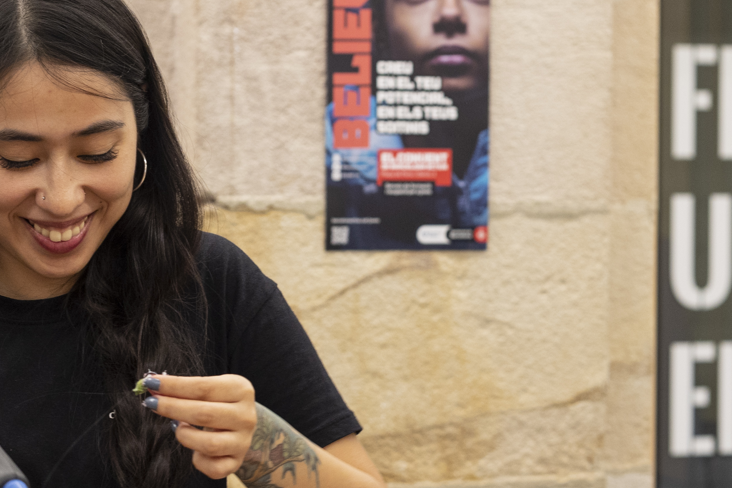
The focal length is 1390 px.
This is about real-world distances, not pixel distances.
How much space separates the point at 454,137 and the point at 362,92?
209 mm

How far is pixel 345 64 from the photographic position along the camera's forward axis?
2.77m

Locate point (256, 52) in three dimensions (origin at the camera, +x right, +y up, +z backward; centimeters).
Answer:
(-21, 37, -273)

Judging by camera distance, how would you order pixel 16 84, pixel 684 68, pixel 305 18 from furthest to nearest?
pixel 684 68
pixel 305 18
pixel 16 84

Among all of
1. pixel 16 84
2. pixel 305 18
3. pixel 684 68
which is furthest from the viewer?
pixel 684 68

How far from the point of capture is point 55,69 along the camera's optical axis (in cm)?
169

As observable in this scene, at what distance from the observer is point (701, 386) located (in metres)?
3.98

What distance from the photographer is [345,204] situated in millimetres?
2782

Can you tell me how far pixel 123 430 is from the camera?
175cm

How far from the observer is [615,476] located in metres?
2.98

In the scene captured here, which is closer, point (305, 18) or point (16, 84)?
point (16, 84)

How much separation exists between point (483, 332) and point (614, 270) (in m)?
0.36

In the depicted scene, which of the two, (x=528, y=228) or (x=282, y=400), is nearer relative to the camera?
(x=282, y=400)

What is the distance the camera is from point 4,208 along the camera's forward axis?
1.72 metres

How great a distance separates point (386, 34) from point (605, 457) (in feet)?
3.34

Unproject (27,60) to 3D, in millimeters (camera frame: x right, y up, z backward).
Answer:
(-402, 218, -1688)

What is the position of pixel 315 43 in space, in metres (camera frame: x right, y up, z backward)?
(-0.10, 0.39, -2.76)

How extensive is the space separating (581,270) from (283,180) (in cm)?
64

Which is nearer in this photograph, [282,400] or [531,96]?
[282,400]

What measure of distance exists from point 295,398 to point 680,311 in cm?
234

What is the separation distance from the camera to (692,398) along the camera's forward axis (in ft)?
13.1

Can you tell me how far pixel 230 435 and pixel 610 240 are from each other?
5.18 ft

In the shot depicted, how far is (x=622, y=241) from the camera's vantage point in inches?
118
